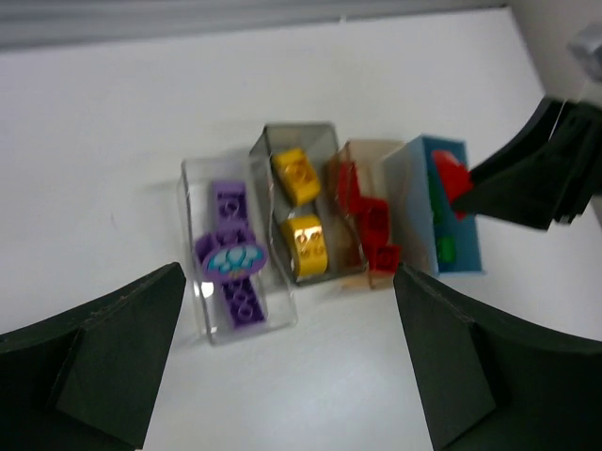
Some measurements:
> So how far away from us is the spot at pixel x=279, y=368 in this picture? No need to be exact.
38 cm
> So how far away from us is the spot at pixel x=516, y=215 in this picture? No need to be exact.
32 cm
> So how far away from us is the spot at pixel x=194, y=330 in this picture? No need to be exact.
35 cm
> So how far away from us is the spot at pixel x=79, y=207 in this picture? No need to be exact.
33 cm
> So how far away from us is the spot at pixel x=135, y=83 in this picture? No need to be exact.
37 cm
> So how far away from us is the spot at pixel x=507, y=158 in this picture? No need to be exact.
35 cm
